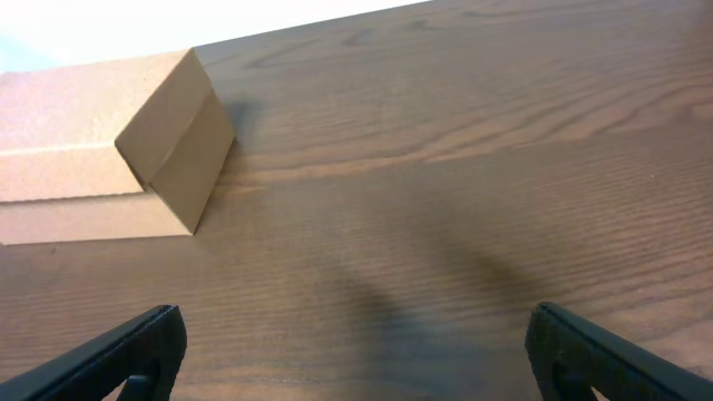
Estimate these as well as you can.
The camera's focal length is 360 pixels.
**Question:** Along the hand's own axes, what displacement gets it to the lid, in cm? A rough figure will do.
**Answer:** 18 cm to the left, then 2 cm up, then 18 cm forward

